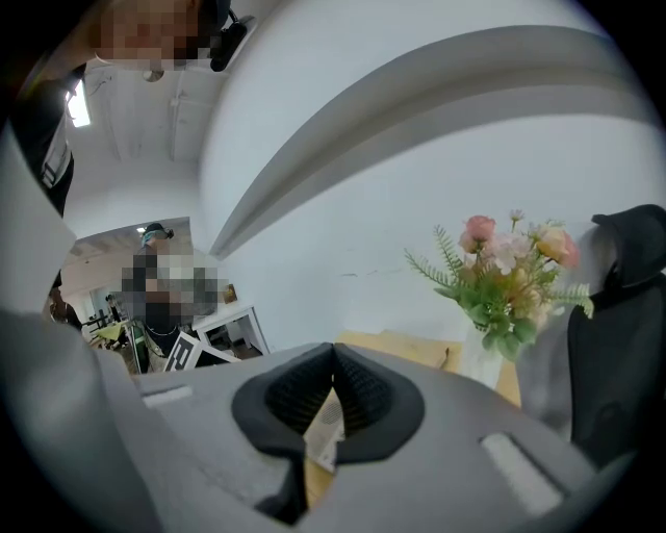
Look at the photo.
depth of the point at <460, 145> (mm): 290
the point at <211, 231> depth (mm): 1529
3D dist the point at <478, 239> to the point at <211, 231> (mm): 2131
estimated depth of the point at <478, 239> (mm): 154
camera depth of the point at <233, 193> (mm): 858
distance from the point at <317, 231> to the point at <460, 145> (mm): 596
